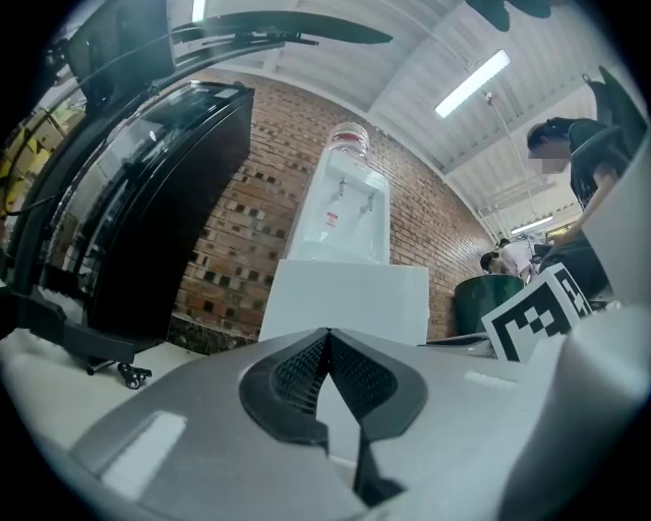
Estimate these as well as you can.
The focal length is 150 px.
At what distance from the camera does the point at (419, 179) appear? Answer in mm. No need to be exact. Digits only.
1528
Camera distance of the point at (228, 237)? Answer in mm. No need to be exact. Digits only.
627
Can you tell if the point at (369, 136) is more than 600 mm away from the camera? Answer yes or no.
Yes.
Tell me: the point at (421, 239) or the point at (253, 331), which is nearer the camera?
point at (253, 331)
